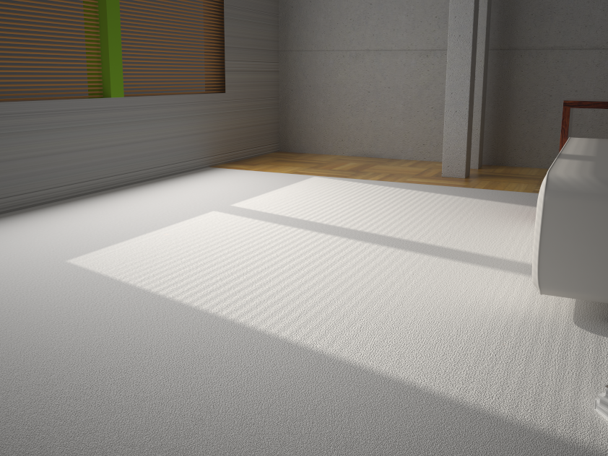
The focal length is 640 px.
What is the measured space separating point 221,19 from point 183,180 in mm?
1962

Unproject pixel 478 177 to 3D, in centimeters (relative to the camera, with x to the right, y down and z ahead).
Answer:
(148, -43, 538)

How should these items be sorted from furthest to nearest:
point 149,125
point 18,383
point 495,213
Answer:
point 149,125
point 495,213
point 18,383

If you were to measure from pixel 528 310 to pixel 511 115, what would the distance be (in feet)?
13.1

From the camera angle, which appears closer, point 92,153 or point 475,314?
point 475,314

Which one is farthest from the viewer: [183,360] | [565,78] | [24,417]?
[565,78]

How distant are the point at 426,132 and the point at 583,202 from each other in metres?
4.29

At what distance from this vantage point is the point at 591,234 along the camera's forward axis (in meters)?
2.12

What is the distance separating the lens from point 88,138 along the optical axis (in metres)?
4.46

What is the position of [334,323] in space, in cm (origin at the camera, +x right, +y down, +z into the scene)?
(11, 33, 223)

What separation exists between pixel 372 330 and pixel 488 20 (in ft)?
14.1

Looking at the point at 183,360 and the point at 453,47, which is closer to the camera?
the point at 183,360

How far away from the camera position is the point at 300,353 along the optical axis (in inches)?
78.6

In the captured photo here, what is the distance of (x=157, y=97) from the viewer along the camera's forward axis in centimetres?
508

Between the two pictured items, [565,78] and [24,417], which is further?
[565,78]

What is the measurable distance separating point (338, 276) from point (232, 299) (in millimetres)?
507

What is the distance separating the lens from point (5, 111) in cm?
383

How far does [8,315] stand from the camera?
7.54 feet

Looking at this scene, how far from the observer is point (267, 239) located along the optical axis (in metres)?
3.34

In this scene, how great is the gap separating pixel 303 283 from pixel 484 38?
3826 millimetres

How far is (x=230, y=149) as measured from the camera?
615 centimetres

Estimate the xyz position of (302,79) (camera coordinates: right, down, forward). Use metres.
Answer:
(-0.02, -1.59, 6.76)

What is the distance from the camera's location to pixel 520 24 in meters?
5.71
